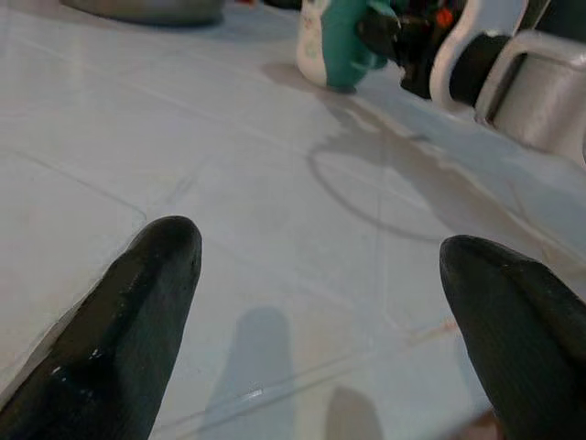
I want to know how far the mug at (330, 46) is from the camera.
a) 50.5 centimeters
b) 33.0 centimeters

b)

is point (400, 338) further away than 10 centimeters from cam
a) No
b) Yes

b)

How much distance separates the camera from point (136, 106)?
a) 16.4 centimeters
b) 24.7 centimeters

b)

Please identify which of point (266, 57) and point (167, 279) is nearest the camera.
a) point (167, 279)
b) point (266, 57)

a)

